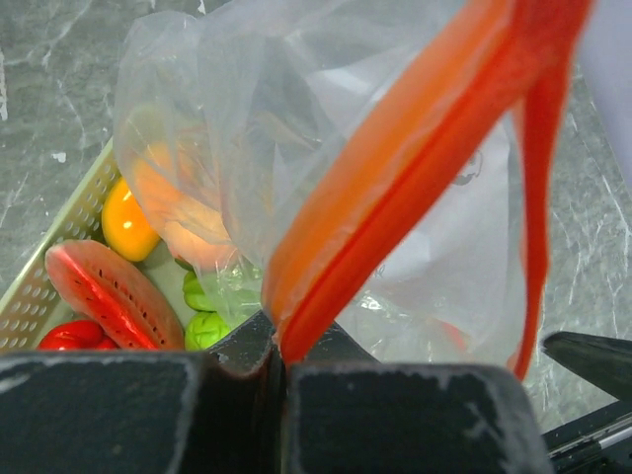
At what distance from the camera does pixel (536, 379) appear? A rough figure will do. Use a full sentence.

Seen from the camera, pixel (536, 379) lies at a depth of 487 millimeters.

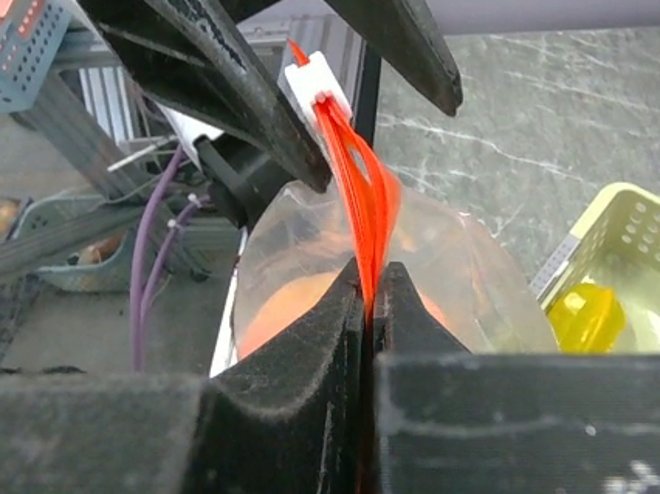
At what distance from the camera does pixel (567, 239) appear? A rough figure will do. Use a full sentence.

Seen from the camera, pixel (567, 239) lies at a depth of 426 millimeters.

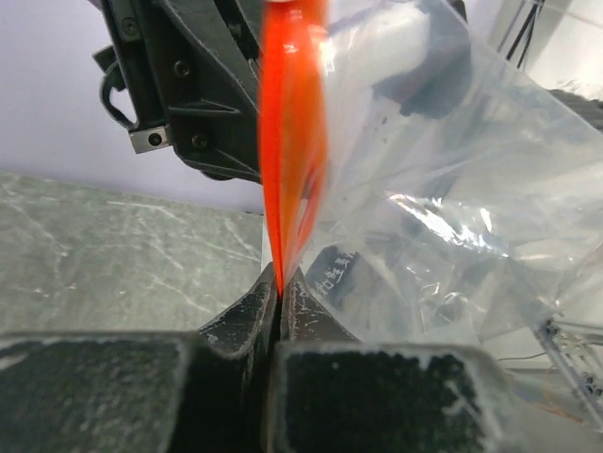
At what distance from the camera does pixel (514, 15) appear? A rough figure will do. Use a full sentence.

Seen from the camera, pixel (514, 15) lies at a depth of 590 millimeters.

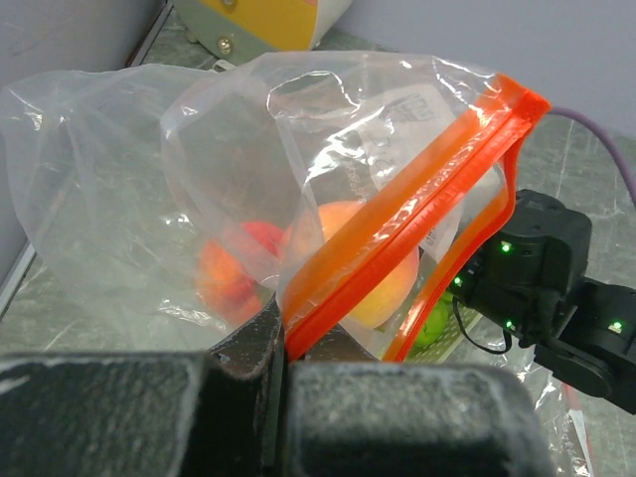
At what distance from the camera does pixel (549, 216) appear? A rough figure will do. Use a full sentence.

Seen from the camera, pixel (549, 216) lies at a depth of 277 millimeters.

